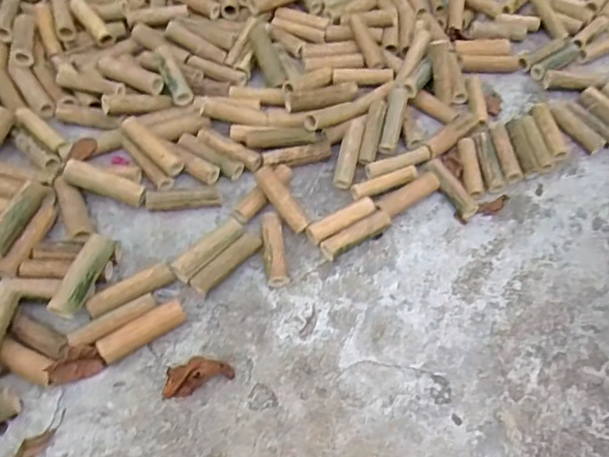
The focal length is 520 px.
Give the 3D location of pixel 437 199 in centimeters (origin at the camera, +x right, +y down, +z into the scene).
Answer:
(35.7, -7.7, 135.5)

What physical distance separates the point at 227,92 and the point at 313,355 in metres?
0.779

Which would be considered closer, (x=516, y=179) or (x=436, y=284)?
(x=436, y=284)

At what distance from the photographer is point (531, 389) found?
1078mm

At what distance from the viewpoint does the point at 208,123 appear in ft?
4.726

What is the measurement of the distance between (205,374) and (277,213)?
0.422m

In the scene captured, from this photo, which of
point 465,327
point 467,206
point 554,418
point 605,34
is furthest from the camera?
point 605,34

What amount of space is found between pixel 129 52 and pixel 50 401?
3.353 feet

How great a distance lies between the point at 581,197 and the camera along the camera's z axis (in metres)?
1.335

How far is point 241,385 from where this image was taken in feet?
3.579

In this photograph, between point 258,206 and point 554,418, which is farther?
point 258,206

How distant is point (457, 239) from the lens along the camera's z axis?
4.248 ft

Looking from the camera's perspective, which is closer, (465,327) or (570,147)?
(465,327)

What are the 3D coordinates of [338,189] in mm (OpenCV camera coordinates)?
(96, -103, 1386)

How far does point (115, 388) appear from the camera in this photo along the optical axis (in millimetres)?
1094

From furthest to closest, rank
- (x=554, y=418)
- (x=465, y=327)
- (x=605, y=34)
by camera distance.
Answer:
1. (x=605, y=34)
2. (x=465, y=327)
3. (x=554, y=418)

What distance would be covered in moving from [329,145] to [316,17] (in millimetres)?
561

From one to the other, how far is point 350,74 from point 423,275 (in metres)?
0.664

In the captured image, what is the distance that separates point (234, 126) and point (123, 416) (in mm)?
761

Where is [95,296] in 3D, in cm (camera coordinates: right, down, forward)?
(-44.6, 14.8, 116.5)

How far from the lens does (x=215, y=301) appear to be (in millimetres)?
1196

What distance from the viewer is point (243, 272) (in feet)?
4.045

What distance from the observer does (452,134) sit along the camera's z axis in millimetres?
1432
